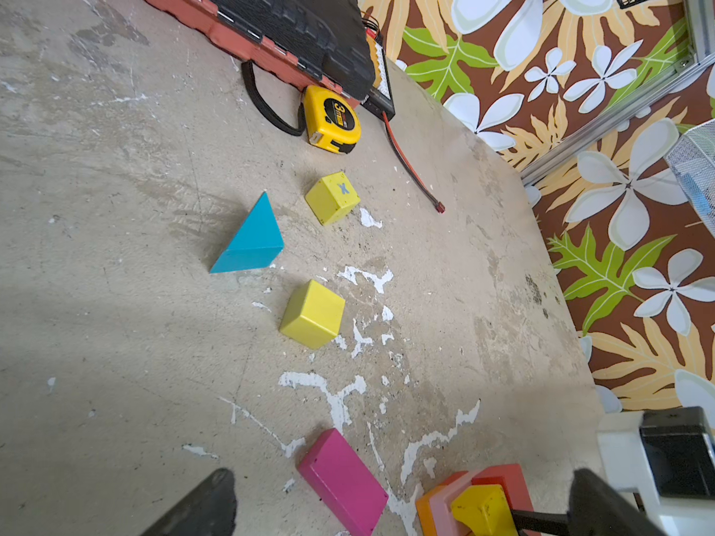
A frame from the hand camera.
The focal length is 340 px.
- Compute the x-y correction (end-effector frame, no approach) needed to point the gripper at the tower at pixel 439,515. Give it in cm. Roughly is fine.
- 3 cm to the right, then 16 cm down
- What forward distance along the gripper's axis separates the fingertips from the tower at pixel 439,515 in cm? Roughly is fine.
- 9 cm
